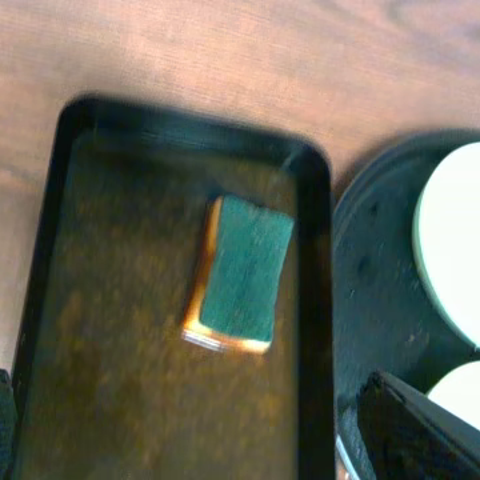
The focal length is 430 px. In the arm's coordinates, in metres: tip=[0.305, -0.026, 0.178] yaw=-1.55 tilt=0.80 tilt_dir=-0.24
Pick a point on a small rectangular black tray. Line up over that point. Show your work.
Small rectangular black tray: at (147, 407)
Where the gripper would land: (107, 383)
Error right in the image ~ 0.025 m
Error up in the image ~ -0.014 m
Image right, in the arm's axes = (cos(yaw), sin(yaw)) = (cos(-1.55), sin(-1.55)) = (0.021, -1.000)
Image up, in the arm's axes = (-sin(yaw), cos(yaw)) = (1.000, 0.021)
Move = error right * image right + error up * image up = 0.025 * (0.021, -1.000) + (-0.014) * (1.000, 0.021) = (-0.013, -0.025) m
New position = tip + move = (0.305, -0.026) + (-0.013, -0.025) = (0.292, -0.051) m
Distance to move = sqrt((-0.013)**2 + (-0.025)**2) = 0.028 m
Lined up before moving (within 0.02 m)? 0.028 >= 0.02, so no
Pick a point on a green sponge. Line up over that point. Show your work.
Green sponge: at (230, 320)
Where the gripper would land: (107, 383)
Error right in the image ~ 0.069 m
Error up in the image ~ 0.038 m
Image right, in the arm's axes = (cos(yaw), sin(yaw)) = (cos(-1.55), sin(-1.55)) = (0.021, -1.000)
Image up, in the arm's axes = (-sin(yaw), cos(yaw)) = (1.000, 0.021)
Move = error right * image right + error up * image up = 0.069 * (0.021, -1.000) + 0.038 * (1.000, 0.021) = (0.039, -0.068) m
New position = tip + move = (0.305, -0.026) + (0.039, -0.068) = (0.344, -0.094) m
Distance to move = sqrt(0.039**2 + (-0.068)**2) = 0.078 m
Lined up before moving (within 0.02 m)? 0.078 >= 0.02, so no
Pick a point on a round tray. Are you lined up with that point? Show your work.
Round tray: at (392, 335)
Where the gripper would land: (107, 383)
Error right in the image ~ 0.208 m
Error up in the image ~ 0.036 m
Image right, in the arm's axes = (cos(yaw), sin(yaw)) = (cos(-1.55), sin(-1.55)) = (0.021, -1.000)
Image up, in the arm's axes = (-sin(yaw), cos(yaw)) = (1.000, 0.021)
Move = error right * image right + error up * image up = 0.208 * (0.021, -1.000) + 0.036 * (1.000, 0.021) = (0.040, -0.207) m
New position = tip + move = (0.305, -0.026) + (0.040, -0.207) = (0.345, -0.233) m
Distance to move = sqrt(0.040**2 + (-0.207)**2) = 0.211 m
Lined up (within 0.02 m)? 0.211 >= 0.02, so no
